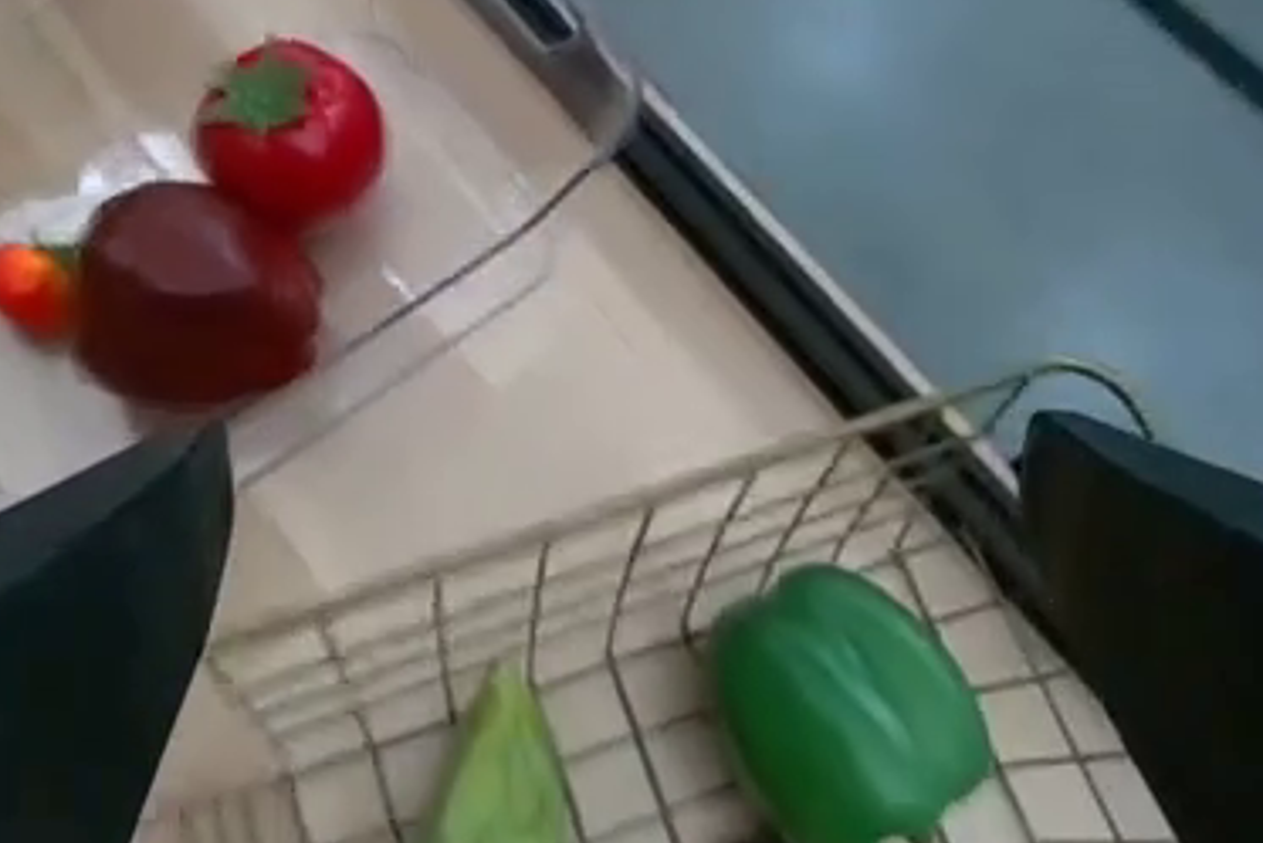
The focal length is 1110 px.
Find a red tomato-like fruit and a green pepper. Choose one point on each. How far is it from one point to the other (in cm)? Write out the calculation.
Red tomato-like fruit: at (292, 130), depth ≈ 38.0 cm
Green pepper: at (848, 705), depth ≈ 31.7 cm
Offset in the image plane ≈ 24.5 cm
Depth offset = 38.0 - 31.7 = 6.3 cm
Total distance = √(offset in the image plane² + depth offset²) = √(24.5² + 6.3²) = 25.3 cm
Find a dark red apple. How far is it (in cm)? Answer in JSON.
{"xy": [201, 292], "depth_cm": 34.7}
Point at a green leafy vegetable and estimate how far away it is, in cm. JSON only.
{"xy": [506, 800], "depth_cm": 31.4}
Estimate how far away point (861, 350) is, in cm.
41.8
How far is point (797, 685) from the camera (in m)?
0.323
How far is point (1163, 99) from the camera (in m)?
1.582
